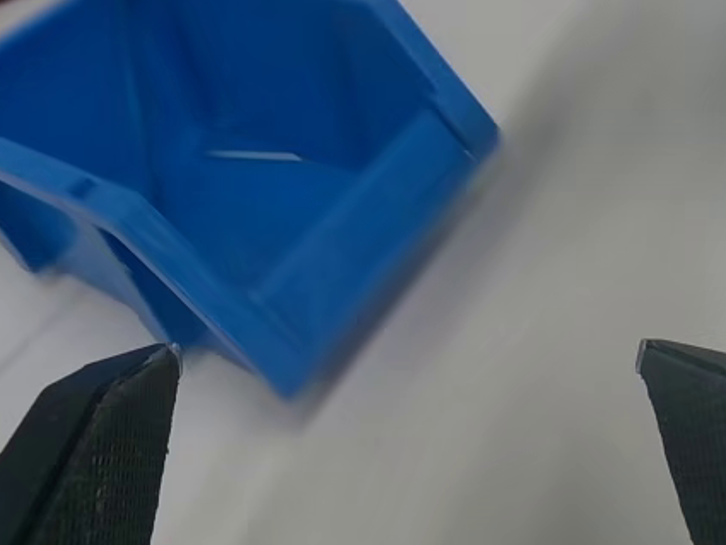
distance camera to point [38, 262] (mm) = 269
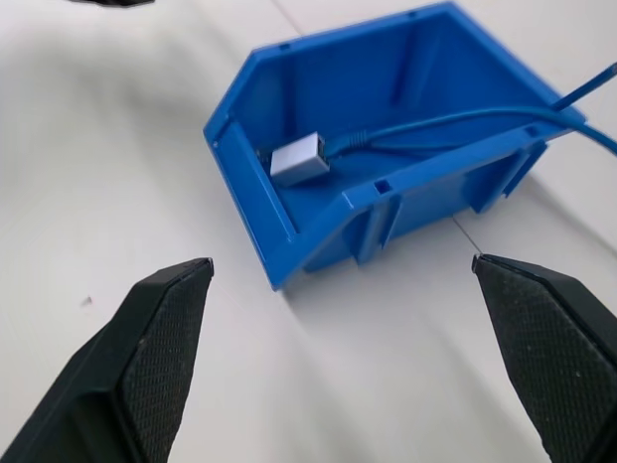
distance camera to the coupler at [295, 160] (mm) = 239
